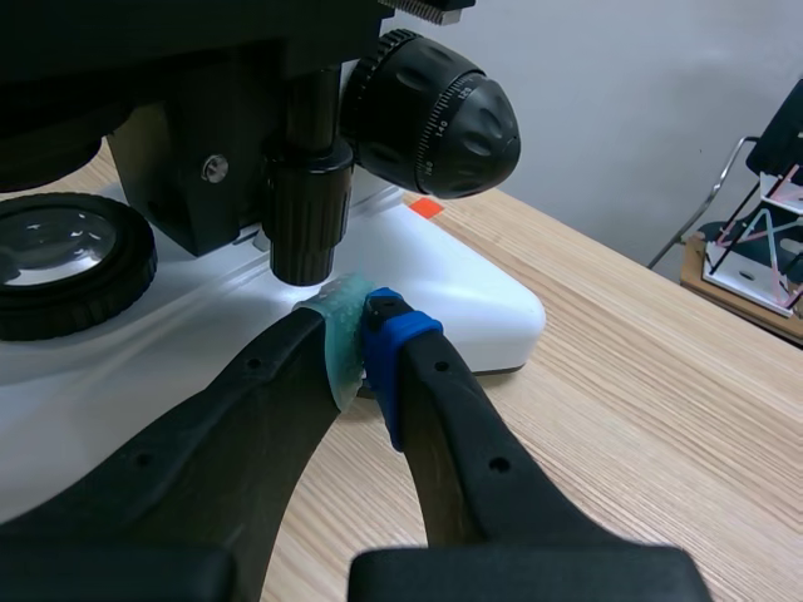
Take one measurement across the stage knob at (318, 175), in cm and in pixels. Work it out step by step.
True size ~ 2.4 cm
Opposite edges: (269, 171), (350, 179)
Size in the image = sqrt((350 - 269)**2 + (179 - 171)**2) = 81 px
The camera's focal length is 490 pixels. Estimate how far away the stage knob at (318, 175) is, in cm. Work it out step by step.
Distance from the camera = focal length * true size / size in the image = 490 * 2.4 / 81 = 14.5 cm
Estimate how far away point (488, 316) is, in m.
0.24
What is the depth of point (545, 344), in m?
0.29
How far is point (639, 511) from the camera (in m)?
0.23
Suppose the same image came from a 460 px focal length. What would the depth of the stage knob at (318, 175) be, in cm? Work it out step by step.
Distance from the camera = focal length * true size / size in the image = 460 * 2.4 / 81 = 13.6 cm
